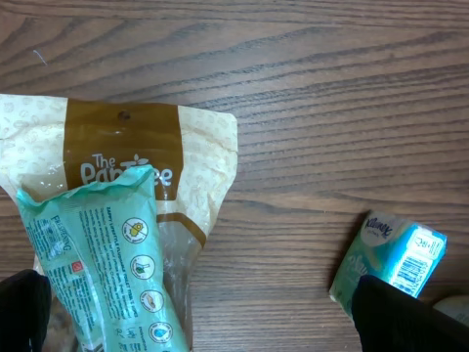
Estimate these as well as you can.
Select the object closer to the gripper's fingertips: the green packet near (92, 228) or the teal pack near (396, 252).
the green packet
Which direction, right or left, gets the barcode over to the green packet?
left
